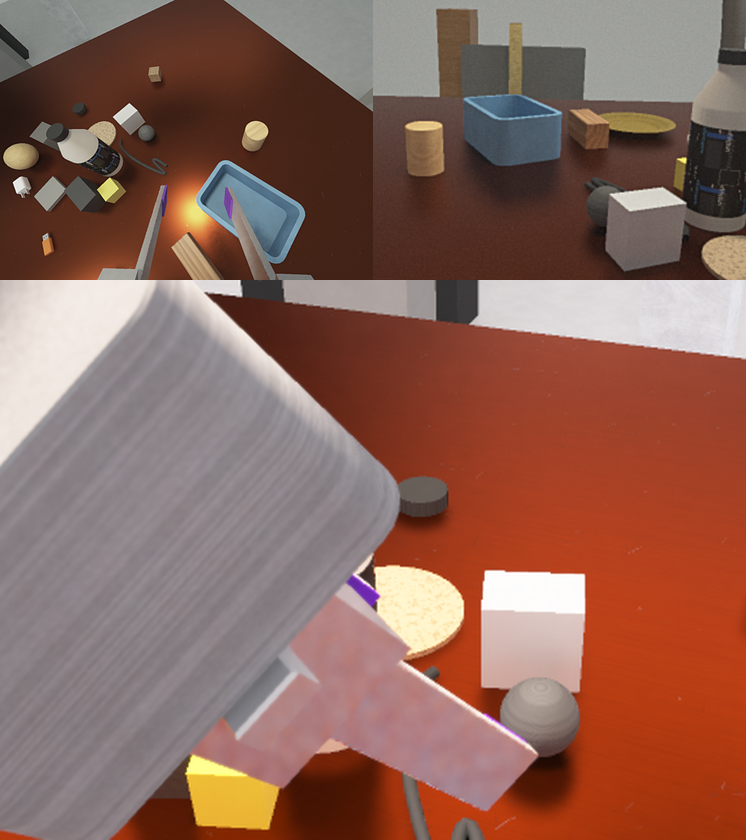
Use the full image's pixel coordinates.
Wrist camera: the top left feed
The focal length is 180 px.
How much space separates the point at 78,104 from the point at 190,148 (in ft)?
1.227

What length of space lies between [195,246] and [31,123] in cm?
59.9

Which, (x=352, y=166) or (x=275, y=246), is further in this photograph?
(x=352, y=166)

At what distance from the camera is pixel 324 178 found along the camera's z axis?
14.11 inches

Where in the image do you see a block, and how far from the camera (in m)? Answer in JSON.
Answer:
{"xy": [195, 259], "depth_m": 0.298}

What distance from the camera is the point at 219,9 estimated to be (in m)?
0.653

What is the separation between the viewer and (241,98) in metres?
0.472

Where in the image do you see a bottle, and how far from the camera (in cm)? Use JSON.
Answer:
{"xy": [85, 150], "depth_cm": 32.6}

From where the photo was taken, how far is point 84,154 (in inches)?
12.85

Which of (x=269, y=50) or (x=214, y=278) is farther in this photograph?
(x=269, y=50)

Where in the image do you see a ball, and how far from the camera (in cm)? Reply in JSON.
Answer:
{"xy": [146, 133], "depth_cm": 42.7}

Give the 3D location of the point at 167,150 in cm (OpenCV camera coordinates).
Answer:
(-4.8, 2.5, 44.0)

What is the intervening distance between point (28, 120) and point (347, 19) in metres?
2.566

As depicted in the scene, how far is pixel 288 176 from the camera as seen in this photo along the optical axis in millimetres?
371

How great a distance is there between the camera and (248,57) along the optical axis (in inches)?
20.86

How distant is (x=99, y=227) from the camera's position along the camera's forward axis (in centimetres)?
38.5

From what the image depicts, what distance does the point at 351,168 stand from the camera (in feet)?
1.178

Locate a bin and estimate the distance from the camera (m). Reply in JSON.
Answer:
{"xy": [257, 205], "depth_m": 0.353}

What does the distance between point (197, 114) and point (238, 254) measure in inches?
12.55

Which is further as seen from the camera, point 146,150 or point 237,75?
point 237,75

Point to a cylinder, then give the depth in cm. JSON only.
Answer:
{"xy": [254, 136], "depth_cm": 35.7}

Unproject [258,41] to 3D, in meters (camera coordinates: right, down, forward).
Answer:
(0.223, -0.305, 0.553)
